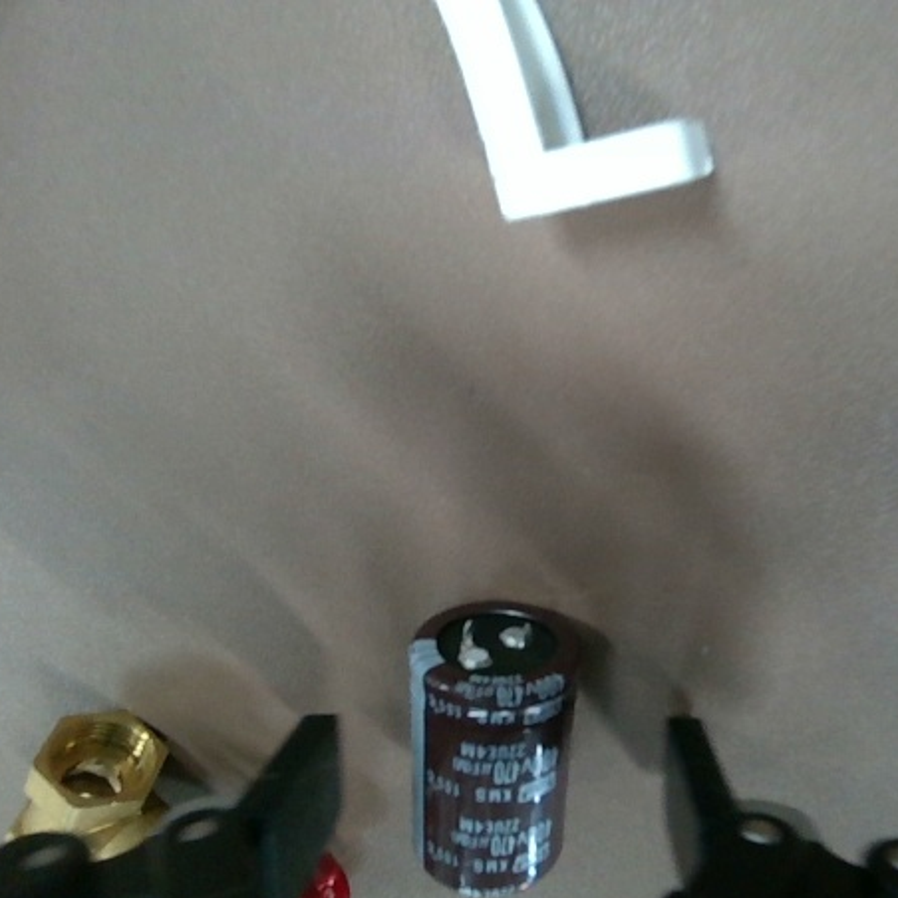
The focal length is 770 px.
The true width of the capacitor at (491,664) is 3 cm.
Lengthwise, the capacitor at (491,664) comes in at around 5 cm.
Between the brass valve and the capacitor at (491,664), the lens is nearest to the capacitor.
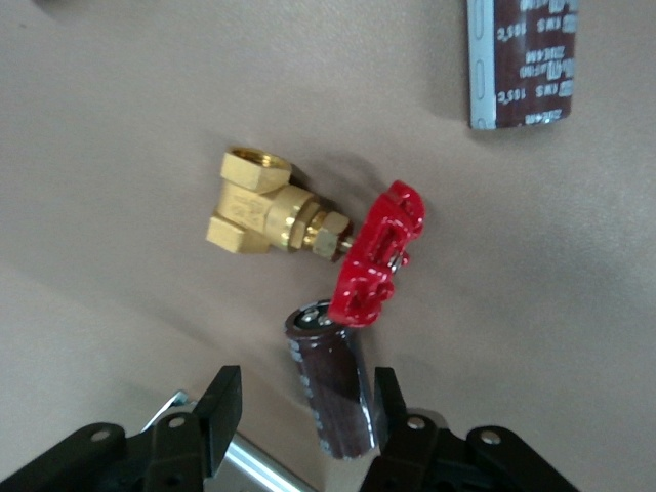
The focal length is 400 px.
Lengthwise, the red valve at (395,219) comes in at around 5 cm.
Between the brass valve at (260,212) and the dark cylindrical electrolytic capacitor at (523,67), the lens is nearest to the dark cylindrical electrolytic capacitor.
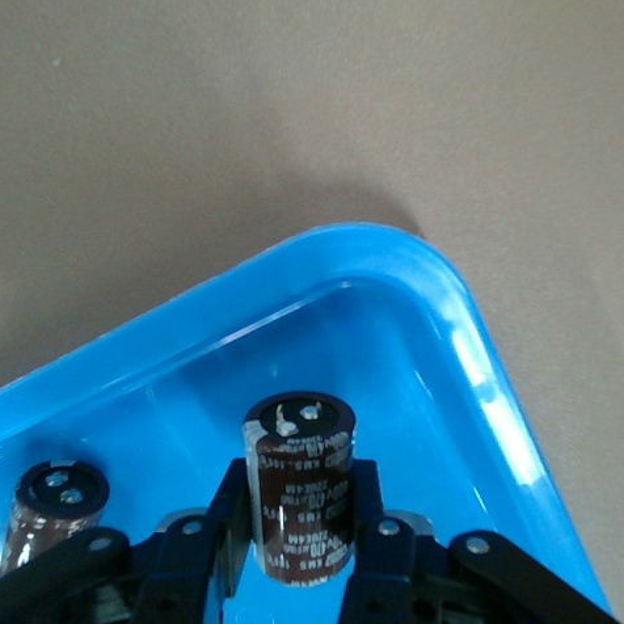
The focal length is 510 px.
Between the capacitor at (296,433) and the tray, the lens is nearest to the capacitor.
